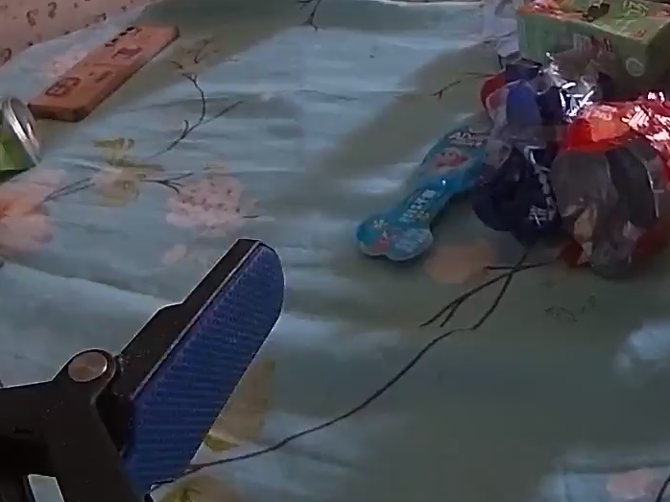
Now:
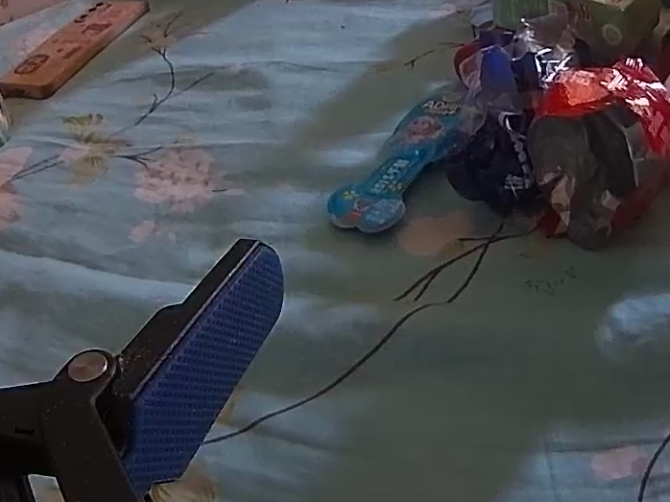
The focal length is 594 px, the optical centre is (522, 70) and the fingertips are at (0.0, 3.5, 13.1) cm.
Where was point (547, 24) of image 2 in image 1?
[572, 58]
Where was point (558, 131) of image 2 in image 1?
[581, 165]
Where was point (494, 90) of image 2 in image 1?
[520, 124]
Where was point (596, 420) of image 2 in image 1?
[612, 443]
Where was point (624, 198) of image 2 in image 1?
[645, 228]
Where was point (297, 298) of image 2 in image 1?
[324, 321]
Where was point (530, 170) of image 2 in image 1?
[553, 202]
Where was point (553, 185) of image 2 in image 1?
[576, 217]
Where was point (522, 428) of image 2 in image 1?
[540, 450]
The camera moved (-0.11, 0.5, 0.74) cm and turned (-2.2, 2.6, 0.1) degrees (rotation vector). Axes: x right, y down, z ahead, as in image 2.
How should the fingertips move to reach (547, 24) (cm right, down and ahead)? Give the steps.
In image 1: (572, 58)
Lens distortion: too large to triangulate
Depth ≈ 29.2 cm
Right of the camera = (x − centre x) × depth / focal length = (547 − 522) × 29.2 / 594 = 1.2 cm
Down from the camera = (y − centre y) × depth / focal length = (24 − 70) × 29.2 / 594 = -2.3 cm
Offset = (right, down, depth) − fingertips = (1.2, -2.3, 29.2) − (0.0, 3.5, 13.1) = (1.2, -5.8, 16.1) cm
Would the fingertips close on that exact spot? no
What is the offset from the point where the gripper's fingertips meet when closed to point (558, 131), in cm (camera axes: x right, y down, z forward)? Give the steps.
In image 1: (581, 165)
Lens distortion: too large to triangulate
Depth ≈ 20.4 cm
Right of the camera = (x − centre x) × depth / focal length = (558 − 522) × 20.4 / 594 = 1.2 cm
Down from the camera = (y − centre y) × depth / focal length = (131 − 70) × 20.4 / 594 = 2.1 cm
Offset = (right, down, depth) − fingertips = (1.2, 2.1, 20.4) − (0.0, 3.5, 13.1) = (1.2, -1.4, 7.3) cm
Would the fingertips close on that exact spot? no
